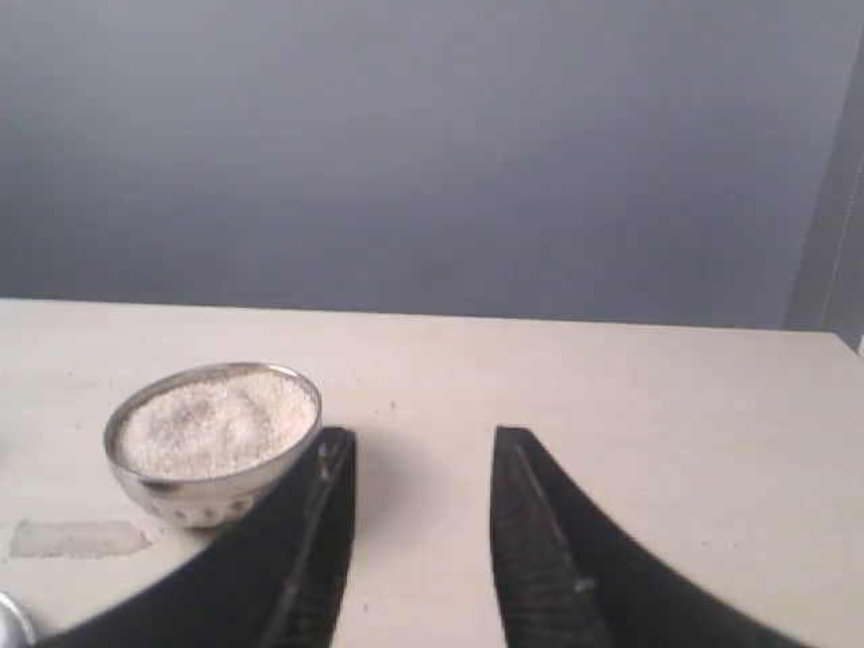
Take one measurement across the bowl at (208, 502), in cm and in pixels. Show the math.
Physical span ≈ 13.9 cm
Edges: (138, 503), (276, 366)
Apparent span = √((276 - 138)² + (503 - 366)²) = 194 px
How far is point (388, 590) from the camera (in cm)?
40.0
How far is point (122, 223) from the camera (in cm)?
105.3
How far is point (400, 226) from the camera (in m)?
1.001
